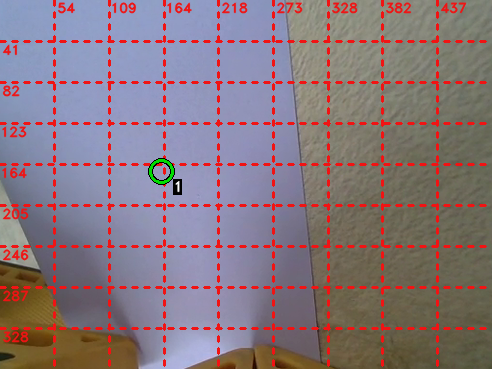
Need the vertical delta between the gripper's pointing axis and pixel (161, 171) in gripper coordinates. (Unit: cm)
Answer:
You need 4.5 centimetres up.
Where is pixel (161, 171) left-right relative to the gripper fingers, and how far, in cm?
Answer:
From here, 2.2 centimetres to the left.
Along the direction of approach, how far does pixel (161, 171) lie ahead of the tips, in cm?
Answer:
Roughly 1.2 centimetres.
